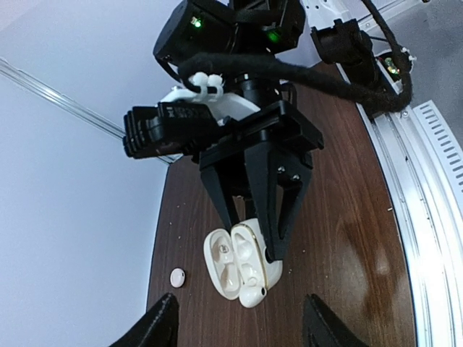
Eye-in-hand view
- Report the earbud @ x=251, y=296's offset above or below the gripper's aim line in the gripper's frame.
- 4.2 centimetres down.
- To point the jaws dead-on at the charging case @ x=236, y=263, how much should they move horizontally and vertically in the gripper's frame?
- 0.3 centimetres to the left / 3.7 centimetres down.
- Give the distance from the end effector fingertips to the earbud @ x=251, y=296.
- 5.8 centimetres.
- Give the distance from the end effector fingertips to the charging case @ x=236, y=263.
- 7.5 centimetres.
